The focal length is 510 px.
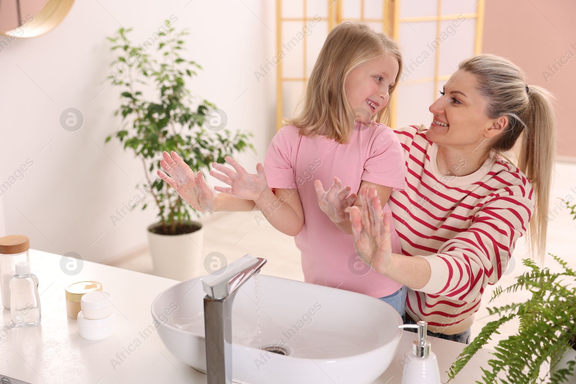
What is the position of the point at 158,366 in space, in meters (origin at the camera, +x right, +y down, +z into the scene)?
(-0.25, 0.33, 0.97)

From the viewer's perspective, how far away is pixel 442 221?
1.28 meters

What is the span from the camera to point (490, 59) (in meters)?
1.25

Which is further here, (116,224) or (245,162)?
(245,162)

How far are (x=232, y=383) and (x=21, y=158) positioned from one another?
1.99m

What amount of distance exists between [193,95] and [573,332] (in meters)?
3.11

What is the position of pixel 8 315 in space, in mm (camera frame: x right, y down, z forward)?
(-634, 279, 1160)

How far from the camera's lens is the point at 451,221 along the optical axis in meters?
1.24

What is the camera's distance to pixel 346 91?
126cm

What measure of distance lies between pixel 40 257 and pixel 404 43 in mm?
3165

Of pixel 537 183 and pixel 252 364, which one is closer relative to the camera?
pixel 252 364

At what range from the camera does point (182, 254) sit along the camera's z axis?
2932 mm

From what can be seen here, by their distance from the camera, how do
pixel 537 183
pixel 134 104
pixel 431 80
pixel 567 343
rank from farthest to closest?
pixel 431 80, pixel 134 104, pixel 537 183, pixel 567 343

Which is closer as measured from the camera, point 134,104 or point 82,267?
point 82,267

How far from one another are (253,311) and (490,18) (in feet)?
17.8

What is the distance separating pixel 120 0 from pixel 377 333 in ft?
8.41

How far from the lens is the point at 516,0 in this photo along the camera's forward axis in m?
5.38

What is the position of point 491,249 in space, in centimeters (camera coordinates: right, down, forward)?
(44, 12, 110)

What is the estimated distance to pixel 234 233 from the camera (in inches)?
146

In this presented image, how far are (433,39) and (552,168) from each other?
304 centimetres

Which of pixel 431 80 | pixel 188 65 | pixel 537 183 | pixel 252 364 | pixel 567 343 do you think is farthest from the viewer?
pixel 431 80

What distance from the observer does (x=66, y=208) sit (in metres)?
2.71

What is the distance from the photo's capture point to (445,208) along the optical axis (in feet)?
4.14
